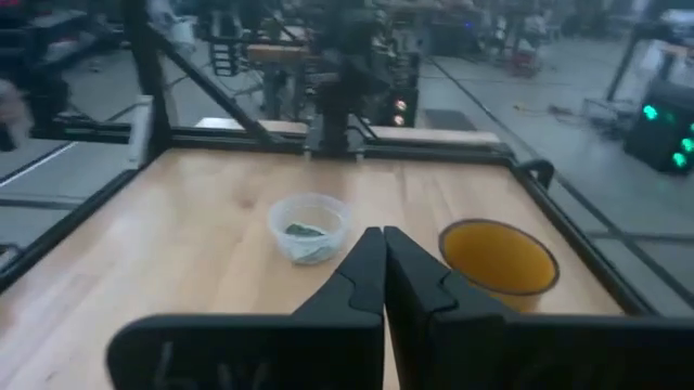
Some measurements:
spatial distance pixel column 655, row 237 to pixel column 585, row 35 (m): 3.18
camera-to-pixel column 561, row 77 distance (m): 4.38
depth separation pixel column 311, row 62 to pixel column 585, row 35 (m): 3.66
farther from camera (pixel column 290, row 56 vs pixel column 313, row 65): pixel column 290, row 56
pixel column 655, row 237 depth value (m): 2.06
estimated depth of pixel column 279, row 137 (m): 0.74
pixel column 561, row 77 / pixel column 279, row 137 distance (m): 4.81
